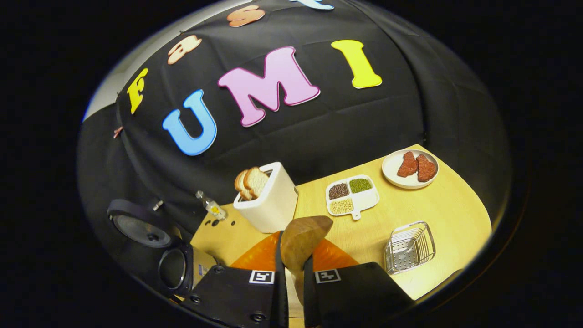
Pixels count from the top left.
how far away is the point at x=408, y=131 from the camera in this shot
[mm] 588 mm
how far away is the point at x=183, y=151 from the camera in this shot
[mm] 594 mm
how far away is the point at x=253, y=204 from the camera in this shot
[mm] 349 mm
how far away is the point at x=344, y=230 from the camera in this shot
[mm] 332 mm
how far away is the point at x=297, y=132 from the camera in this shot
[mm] 586 mm
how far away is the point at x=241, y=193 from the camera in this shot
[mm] 389 mm
